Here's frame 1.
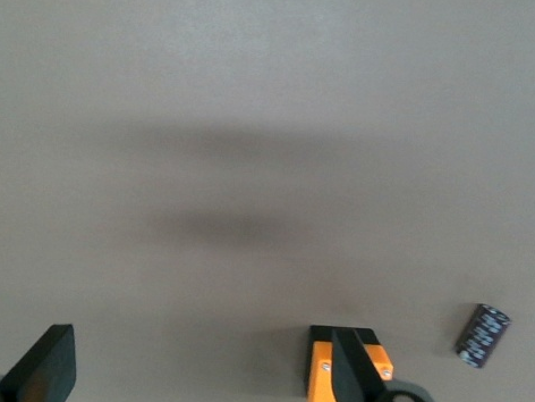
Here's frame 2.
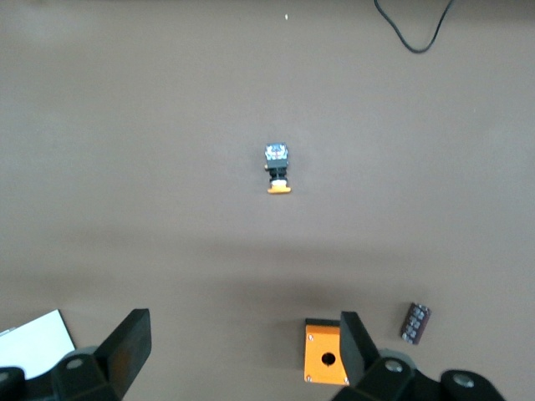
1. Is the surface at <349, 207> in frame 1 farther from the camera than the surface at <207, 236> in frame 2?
no
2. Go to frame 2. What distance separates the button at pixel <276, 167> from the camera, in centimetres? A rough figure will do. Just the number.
52
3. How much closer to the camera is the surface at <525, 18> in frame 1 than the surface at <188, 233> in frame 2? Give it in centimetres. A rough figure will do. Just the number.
15
